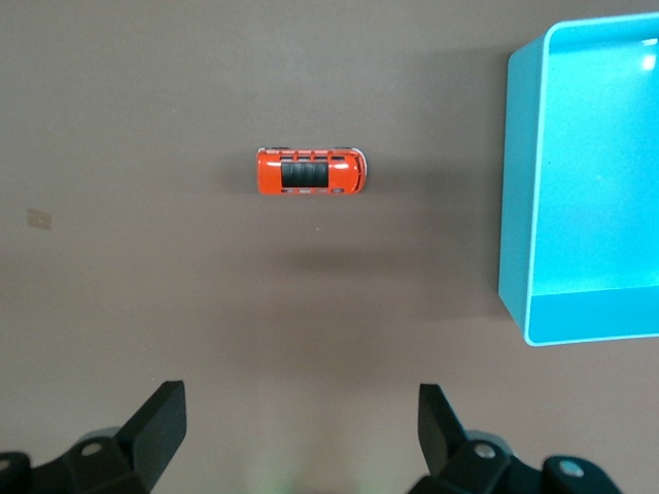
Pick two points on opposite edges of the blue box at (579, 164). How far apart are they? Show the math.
Real size ~ 31.6 cm
Opposite edges: (579, 21), (579, 341)
Apparent size = 341 - 21 = 320 px
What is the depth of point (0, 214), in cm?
49.6
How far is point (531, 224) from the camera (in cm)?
39.9
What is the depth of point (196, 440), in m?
0.606
